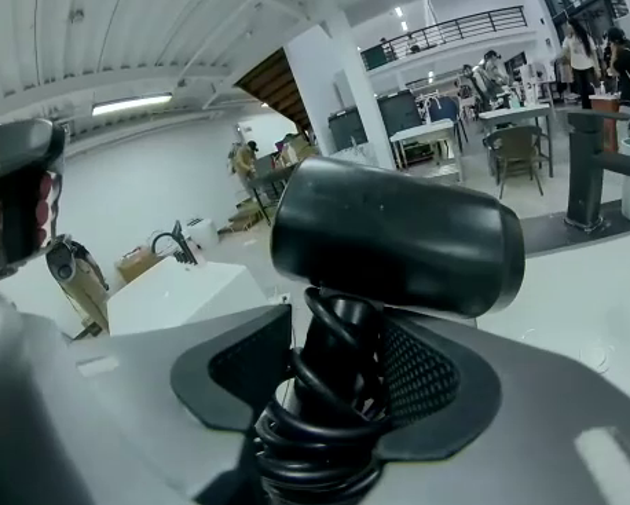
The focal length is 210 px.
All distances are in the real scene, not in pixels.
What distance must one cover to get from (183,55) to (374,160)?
3.096 meters

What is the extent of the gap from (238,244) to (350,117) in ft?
9.023

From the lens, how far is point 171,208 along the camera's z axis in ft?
12.829

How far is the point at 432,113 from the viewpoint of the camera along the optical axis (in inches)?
74.62

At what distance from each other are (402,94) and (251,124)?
4.577 metres

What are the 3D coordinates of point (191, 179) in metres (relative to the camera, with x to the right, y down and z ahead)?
(-2.799, -1.521, 4.177)

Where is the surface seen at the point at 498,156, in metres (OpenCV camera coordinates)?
(1.702, -0.827, 1.356)

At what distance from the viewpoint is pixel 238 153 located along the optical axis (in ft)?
14.355

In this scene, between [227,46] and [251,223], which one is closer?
[227,46]

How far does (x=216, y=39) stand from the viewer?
1.821 meters

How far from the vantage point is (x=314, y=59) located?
2.693 metres

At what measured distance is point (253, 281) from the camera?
1147 mm

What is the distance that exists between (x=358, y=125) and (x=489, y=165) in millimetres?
1862

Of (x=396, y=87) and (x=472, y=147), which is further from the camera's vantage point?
(x=396, y=87)

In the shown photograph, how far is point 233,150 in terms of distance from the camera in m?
4.607

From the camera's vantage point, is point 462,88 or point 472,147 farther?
point 462,88

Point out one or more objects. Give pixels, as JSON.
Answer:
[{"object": "hair dryer", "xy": [395, 235]}]

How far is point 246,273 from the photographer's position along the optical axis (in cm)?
111.4
